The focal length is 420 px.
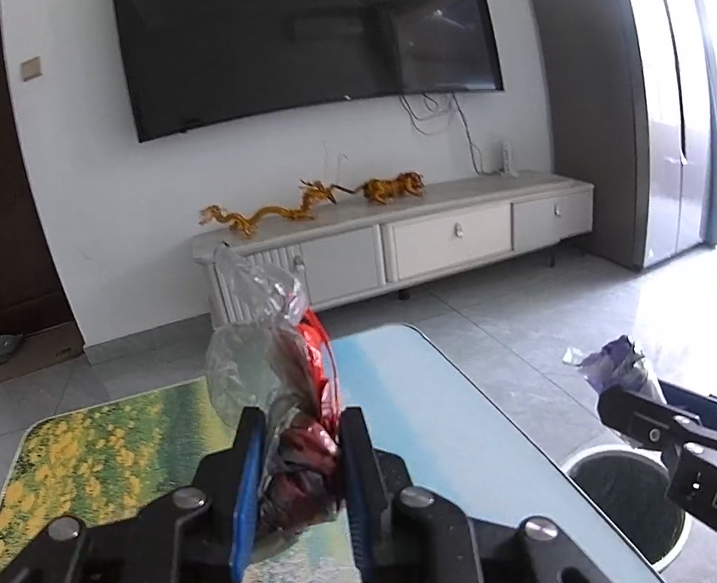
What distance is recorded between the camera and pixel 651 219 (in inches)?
61.93

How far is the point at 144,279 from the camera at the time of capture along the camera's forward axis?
147.1cm

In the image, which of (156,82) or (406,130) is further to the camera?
(406,130)

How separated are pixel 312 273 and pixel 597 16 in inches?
69.71

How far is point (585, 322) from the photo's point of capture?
1.387 m

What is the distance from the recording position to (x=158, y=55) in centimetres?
115.2

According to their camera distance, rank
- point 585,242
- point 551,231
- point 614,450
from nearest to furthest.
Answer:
point 614,450
point 551,231
point 585,242

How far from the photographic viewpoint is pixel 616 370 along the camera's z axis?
0.549 ft

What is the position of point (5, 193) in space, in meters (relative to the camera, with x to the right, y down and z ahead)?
(-1.843, -0.561, 1.569)

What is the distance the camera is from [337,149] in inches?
61.89

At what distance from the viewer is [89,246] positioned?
4.439 feet

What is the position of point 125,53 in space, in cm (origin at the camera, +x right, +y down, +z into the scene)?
(-77.1, -84.6, 109.8)

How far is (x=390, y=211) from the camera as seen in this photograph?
1464mm

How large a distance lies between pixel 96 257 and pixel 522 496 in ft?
5.273

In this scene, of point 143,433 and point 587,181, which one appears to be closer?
point 143,433

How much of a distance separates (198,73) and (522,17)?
64.60 inches

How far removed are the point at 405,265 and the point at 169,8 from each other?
129.5cm

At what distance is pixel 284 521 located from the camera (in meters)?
0.095

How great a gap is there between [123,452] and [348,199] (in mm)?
1368

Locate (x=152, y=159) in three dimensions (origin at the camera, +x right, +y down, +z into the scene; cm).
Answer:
(-73.6, -49.5, 132.5)

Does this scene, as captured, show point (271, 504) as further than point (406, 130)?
No

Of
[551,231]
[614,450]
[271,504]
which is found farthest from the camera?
[551,231]

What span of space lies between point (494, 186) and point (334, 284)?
835mm
